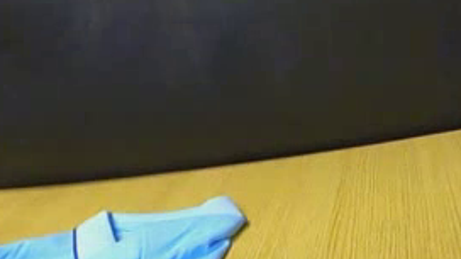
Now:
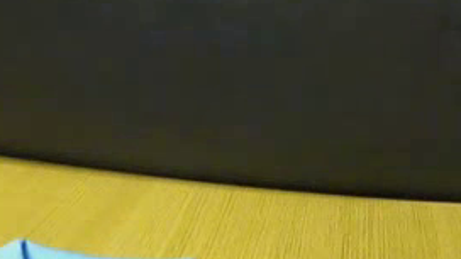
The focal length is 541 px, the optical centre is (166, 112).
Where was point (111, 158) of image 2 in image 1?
[166, 159]
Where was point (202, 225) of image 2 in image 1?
[239, 186]
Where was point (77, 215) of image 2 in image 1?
[146, 199]
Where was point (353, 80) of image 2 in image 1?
[321, 57]
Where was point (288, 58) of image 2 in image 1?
[270, 51]
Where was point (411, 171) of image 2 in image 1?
[390, 117]
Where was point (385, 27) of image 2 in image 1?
[330, 13]
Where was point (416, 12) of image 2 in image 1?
out of view
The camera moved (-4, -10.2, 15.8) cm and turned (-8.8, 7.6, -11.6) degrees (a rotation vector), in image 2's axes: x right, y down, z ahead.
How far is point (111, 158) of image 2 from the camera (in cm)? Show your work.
In image 1: (166, 159)
Lens distortion: too large to triangulate
Estimated depth ~ 53.9 cm
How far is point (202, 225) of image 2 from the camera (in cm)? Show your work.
In image 1: (239, 186)
Lens distortion: too large to triangulate
Estimated depth ~ 45.0 cm
